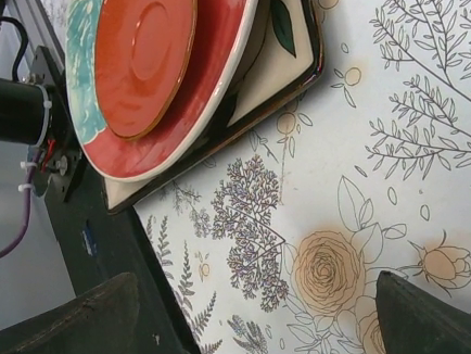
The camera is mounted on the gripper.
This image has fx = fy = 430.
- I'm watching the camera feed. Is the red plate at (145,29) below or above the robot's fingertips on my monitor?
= above
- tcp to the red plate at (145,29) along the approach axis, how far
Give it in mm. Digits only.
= 177
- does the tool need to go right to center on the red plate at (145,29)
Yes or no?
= no
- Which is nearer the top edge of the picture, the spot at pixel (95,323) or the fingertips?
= the fingertips
